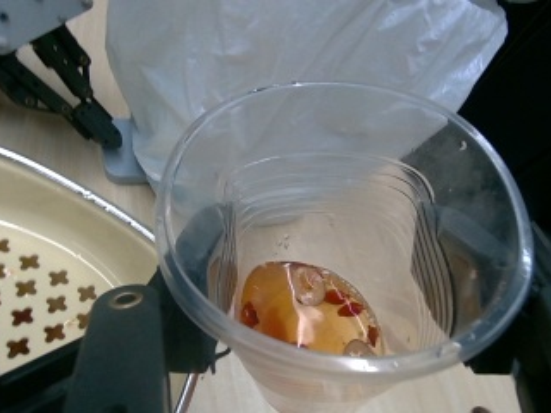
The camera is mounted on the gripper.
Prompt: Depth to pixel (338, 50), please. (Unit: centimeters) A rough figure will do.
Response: It's roughly 19 centimeters from the lens.

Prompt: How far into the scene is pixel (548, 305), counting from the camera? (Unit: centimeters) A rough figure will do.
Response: It's roughly 6 centimeters from the lens.

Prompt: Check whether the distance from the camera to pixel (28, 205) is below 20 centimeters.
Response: Yes.

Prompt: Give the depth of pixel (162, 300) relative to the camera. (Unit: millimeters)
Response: It's 70 millimeters away.

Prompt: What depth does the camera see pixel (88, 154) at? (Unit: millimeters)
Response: Its depth is about 322 millimeters.

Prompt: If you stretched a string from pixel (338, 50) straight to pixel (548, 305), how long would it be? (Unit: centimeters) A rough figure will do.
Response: roughly 16 centimeters

